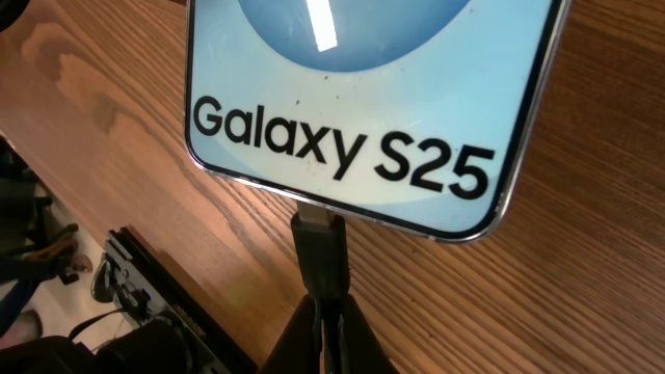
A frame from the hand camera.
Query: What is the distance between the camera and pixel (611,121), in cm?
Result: about 17.3 centimeters
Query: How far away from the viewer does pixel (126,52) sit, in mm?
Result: about 347 millimeters
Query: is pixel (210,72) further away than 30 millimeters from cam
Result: yes
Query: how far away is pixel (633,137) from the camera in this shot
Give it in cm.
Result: about 17.0 centimeters
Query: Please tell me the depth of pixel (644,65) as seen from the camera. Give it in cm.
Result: about 16.4 centimeters
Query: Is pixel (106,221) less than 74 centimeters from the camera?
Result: yes
